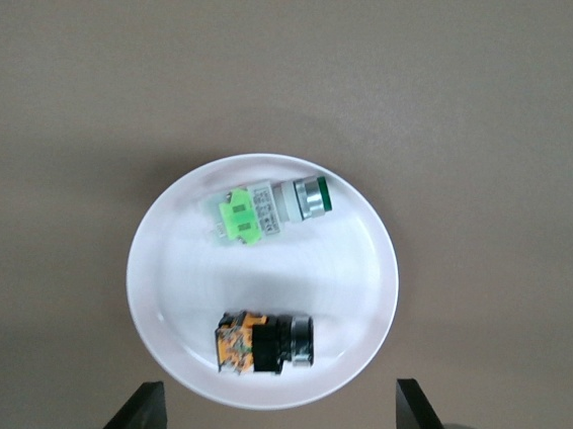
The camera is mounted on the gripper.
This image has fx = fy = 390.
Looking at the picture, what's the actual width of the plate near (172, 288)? 18.3 cm
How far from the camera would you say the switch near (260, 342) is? 26.3 cm
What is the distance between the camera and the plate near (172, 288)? 28.2 cm
